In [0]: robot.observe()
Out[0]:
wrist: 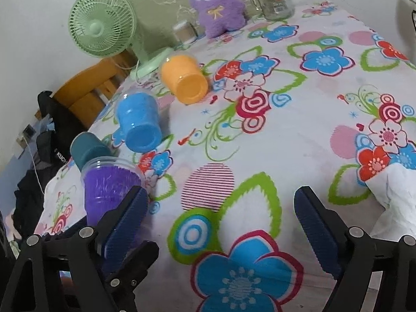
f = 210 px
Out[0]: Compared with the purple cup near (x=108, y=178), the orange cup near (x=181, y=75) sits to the right in the photo.
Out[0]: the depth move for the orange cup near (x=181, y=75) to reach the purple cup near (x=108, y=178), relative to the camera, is closer
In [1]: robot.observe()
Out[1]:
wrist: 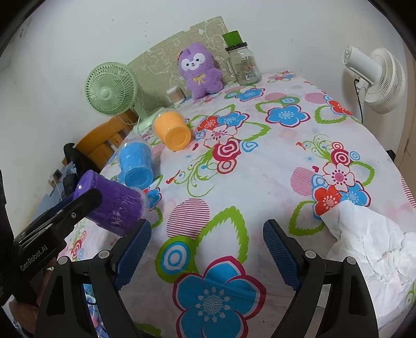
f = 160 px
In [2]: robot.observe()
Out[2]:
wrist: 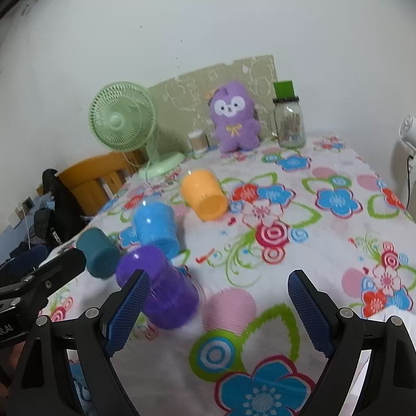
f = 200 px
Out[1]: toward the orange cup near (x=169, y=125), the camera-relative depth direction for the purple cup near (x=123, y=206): farther
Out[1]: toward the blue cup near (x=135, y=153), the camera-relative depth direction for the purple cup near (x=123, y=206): farther
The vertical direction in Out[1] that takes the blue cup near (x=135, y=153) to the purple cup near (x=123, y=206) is down.
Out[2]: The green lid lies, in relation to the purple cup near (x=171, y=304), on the right side of it in the image.
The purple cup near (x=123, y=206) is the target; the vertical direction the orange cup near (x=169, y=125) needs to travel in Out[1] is down.
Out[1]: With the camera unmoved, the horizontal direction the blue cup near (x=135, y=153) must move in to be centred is right.
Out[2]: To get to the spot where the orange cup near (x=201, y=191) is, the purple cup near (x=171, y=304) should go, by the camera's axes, 1.7 cm to the right, 12.1 cm up and 13.6 cm forward.
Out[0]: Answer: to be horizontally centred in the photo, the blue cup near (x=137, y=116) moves right.
